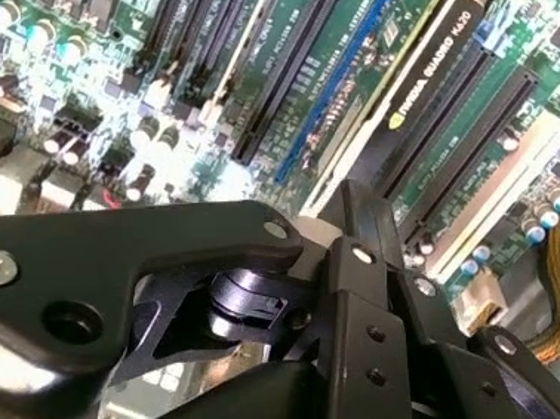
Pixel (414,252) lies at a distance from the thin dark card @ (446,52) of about 0.123 meters.
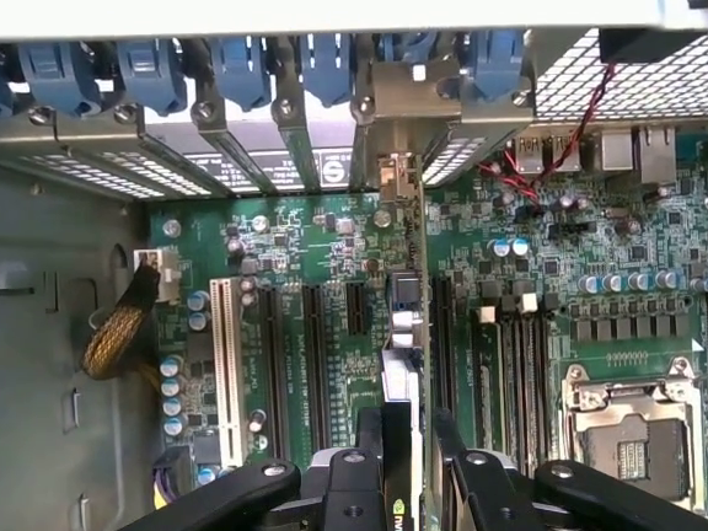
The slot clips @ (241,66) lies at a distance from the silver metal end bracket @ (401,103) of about 0.040 meters.
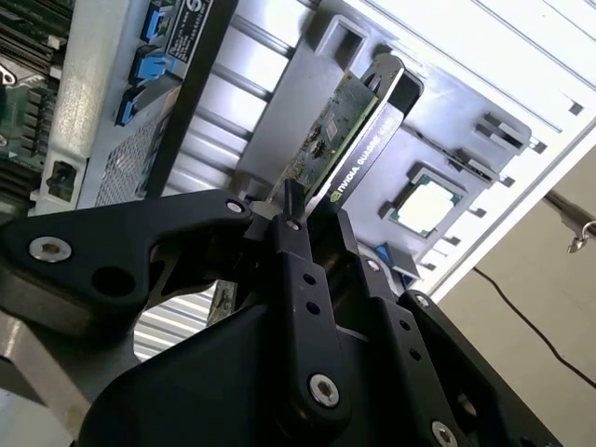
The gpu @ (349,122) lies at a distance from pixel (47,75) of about 0.266 meters.
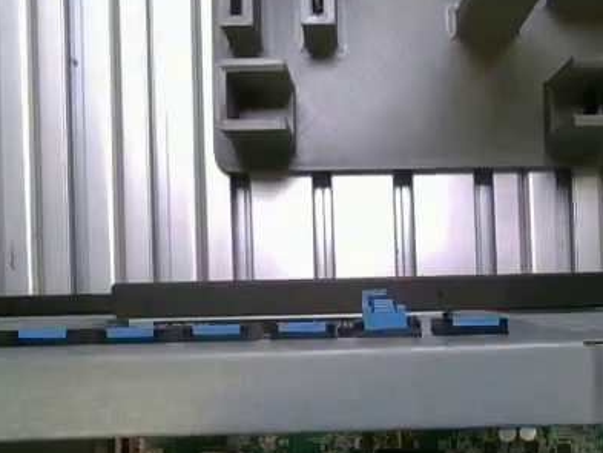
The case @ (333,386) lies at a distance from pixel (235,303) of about 0.161 meters.
